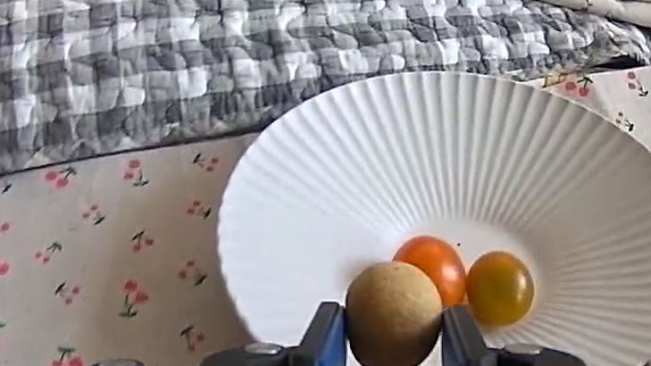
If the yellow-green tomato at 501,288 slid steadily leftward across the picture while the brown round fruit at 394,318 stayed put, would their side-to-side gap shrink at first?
Yes

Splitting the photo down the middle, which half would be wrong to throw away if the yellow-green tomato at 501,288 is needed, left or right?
Right

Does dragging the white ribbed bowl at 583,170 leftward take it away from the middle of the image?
No

